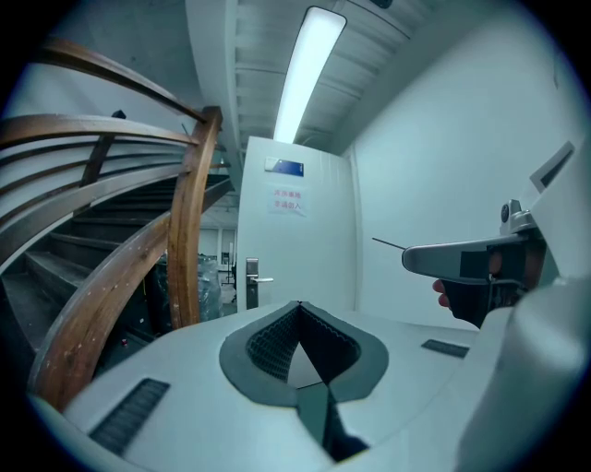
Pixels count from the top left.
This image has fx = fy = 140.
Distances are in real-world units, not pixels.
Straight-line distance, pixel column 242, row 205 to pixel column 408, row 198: 96.8cm.
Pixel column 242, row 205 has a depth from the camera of 80.5cm.
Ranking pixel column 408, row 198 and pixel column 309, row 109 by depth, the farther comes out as pixel column 309, row 109.
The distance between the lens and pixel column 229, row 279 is 401.3cm.
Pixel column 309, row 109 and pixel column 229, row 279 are 453.3cm apart.
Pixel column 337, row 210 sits 101.5cm from the camera.
